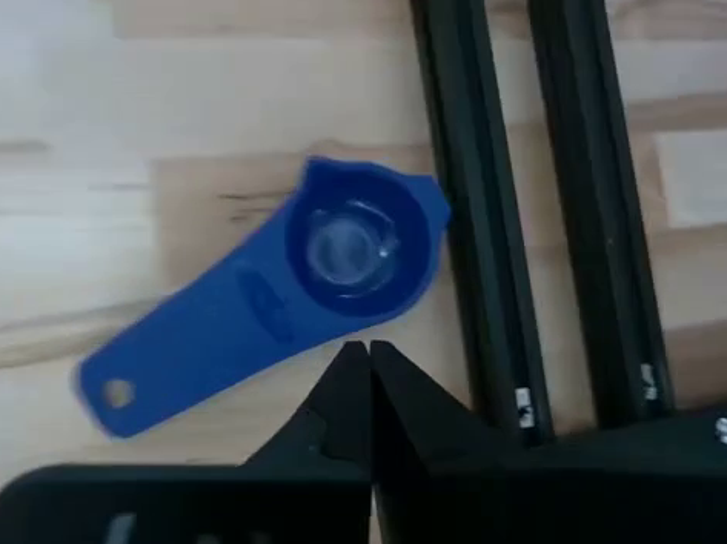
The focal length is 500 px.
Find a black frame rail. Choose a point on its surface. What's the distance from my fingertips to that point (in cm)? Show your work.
Where the fingertips would meet: pixel (364, 361), depth ≈ 10.9 cm
Black frame rail: pixel (570, 22), depth ≈ 19.3 cm
Ahead = object depth - fingertip depth = 19.3 - 10.9 = 8.4 cm
Right of the fingertips ≈ 8.9 cm
Down from the fingertips ≈ -11.8 cm
Straight-line distance = √(ahead² + right² + down²) = √(8.4² + 8.9² + (-11.8)²) = 17.0 cm
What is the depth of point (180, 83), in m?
0.177
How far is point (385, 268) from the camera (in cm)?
16.9
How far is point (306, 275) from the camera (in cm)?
16.3
